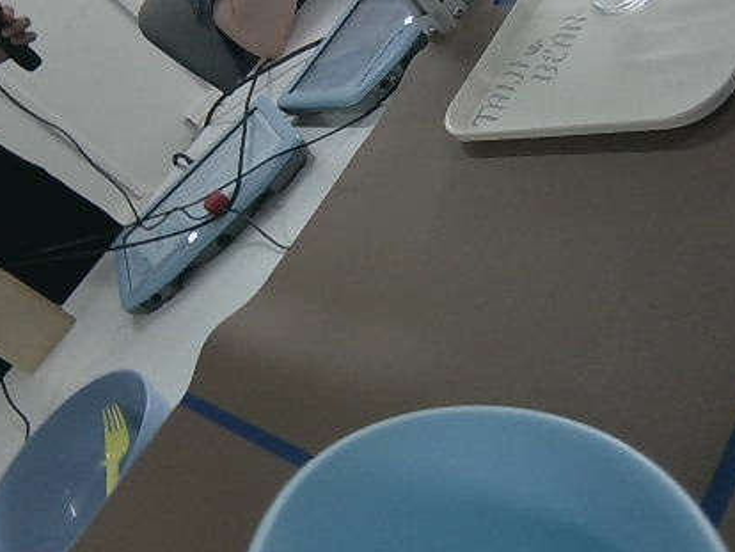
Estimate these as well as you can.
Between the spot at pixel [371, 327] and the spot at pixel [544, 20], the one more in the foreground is the spot at pixel [371, 327].
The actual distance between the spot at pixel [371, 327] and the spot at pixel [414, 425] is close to 0.302 m.
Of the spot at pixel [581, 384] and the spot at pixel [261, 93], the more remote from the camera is the spot at pixel [261, 93].
